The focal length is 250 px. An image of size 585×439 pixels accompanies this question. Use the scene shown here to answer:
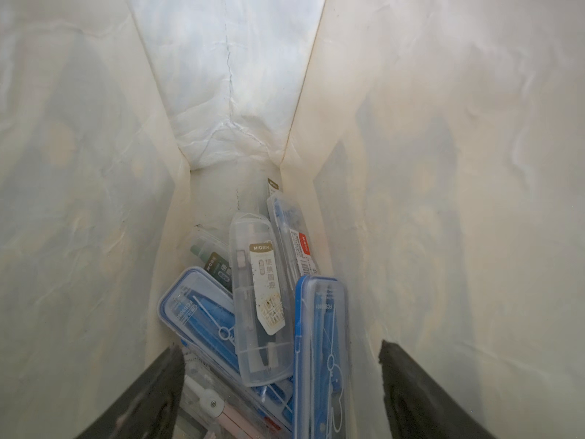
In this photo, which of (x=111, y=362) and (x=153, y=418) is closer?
(x=153, y=418)

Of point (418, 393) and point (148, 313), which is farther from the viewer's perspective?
point (148, 313)

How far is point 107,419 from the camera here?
60 mm

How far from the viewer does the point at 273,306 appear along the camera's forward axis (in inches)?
7.77

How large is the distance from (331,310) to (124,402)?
154 millimetres

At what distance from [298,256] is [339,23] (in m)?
0.165

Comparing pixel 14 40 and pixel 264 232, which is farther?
pixel 264 232

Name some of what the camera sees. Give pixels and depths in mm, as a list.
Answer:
- blue-rimmed case (320,353): 188 mm
- white label (261,304): 197 mm

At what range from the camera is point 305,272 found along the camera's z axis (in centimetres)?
22.1

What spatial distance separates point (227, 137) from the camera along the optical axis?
278mm

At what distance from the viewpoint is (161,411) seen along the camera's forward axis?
77 millimetres

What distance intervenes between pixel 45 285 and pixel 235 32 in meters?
0.185

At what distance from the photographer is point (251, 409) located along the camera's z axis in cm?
19.8

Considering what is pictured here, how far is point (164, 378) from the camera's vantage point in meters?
0.077

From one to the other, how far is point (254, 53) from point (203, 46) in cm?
3.8

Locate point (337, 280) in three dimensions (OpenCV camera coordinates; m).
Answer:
(0.038, 0.048, 0.209)

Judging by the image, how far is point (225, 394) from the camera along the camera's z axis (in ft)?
0.652

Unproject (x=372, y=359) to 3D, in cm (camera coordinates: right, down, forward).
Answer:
(5.5, 9.1, 17.2)
